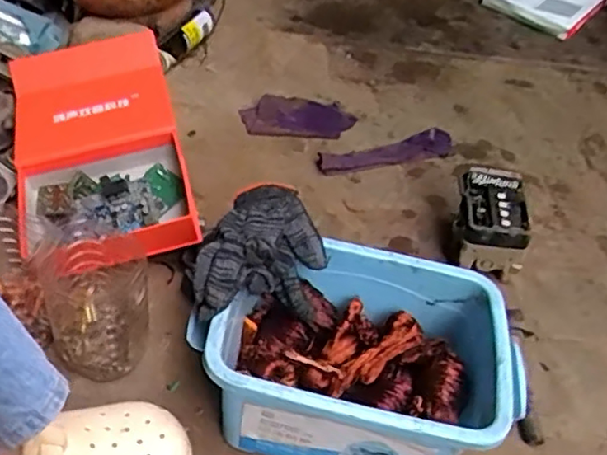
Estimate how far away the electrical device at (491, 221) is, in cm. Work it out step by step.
Edges: (499, 168), (499, 277)
Actual size: about 14.6 cm
Size in pixels = 277 - 168 = 109 px
Focal length: about 630 px
Depth = focal length * actual size / size in pixels = 630 * 14.6 / 109 = 84.4 cm
